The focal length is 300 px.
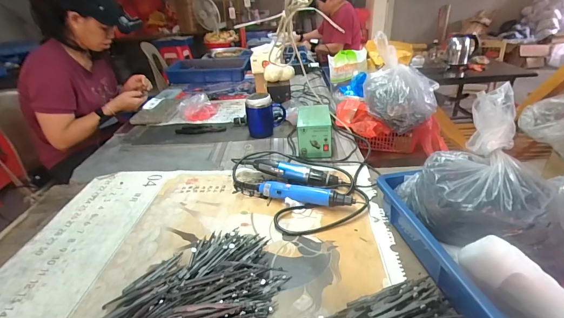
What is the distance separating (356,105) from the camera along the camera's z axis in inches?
38.01

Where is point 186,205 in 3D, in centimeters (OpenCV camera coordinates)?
(-21.2, 10.4, 66.8)

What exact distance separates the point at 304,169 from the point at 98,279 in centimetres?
44.5

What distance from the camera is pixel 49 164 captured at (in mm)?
1101

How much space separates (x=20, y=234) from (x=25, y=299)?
165 mm

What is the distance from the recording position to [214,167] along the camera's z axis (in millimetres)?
810

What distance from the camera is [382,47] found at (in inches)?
37.17

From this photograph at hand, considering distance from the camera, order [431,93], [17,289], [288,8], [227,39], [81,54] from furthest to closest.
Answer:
[227,39] > [81,54] > [431,93] > [288,8] > [17,289]

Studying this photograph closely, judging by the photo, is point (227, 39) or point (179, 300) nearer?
point (179, 300)

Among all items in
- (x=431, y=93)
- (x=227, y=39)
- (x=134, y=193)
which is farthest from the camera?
(x=227, y=39)

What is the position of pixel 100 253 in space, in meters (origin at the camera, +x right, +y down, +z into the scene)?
(-0.331, 0.172, 0.549)

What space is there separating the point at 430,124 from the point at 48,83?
1200 millimetres

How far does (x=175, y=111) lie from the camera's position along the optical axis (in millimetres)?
1121

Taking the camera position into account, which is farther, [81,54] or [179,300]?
[81,54]

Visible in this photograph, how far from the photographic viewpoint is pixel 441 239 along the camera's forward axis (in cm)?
45.2

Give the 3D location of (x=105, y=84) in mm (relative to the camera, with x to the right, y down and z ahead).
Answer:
(-707, -297, 1205)

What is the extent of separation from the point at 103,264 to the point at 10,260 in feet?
0.559

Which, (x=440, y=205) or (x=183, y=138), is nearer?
(x=440, y=205)

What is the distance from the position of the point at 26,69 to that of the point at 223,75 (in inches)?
31.33

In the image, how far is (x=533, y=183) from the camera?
40.7cm

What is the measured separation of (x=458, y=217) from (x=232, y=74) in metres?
1.306

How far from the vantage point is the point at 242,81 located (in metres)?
1.537

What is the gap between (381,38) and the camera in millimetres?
934
